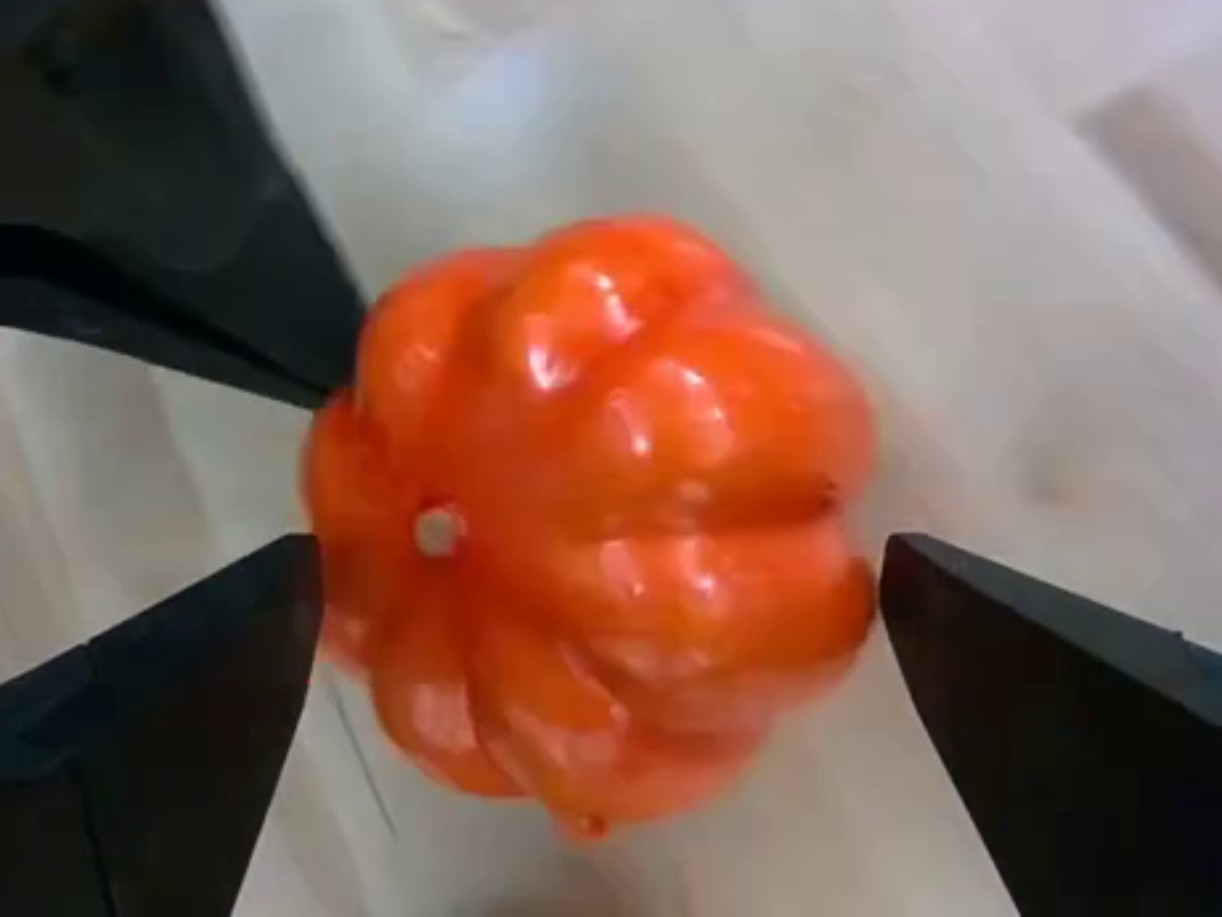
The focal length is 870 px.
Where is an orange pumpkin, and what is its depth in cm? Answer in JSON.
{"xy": [589, 454], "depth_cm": 9.7}
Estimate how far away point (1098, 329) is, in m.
0.130
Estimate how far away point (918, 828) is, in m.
0.132
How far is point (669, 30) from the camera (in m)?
0.161
